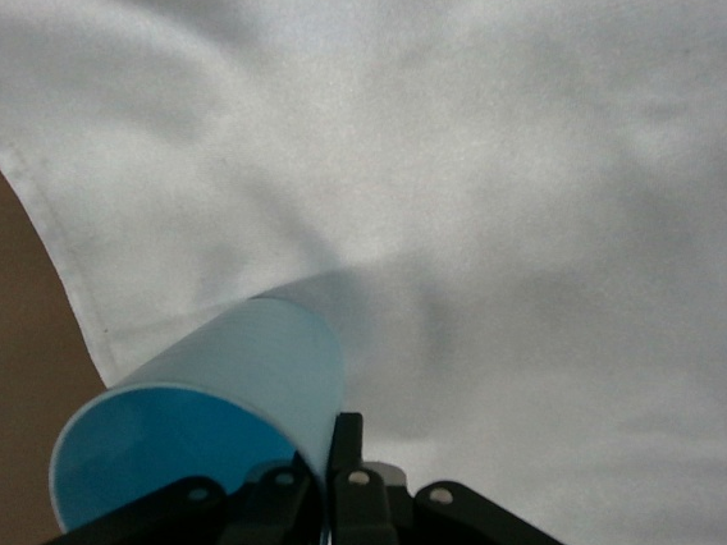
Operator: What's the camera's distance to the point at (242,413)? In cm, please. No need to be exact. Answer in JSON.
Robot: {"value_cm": 19}
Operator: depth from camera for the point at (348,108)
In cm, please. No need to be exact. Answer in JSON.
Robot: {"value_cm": 17}
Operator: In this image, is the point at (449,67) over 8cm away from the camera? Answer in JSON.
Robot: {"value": true}
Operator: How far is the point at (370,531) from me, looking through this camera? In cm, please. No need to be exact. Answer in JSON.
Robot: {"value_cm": 9}
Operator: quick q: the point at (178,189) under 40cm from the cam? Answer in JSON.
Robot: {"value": true}
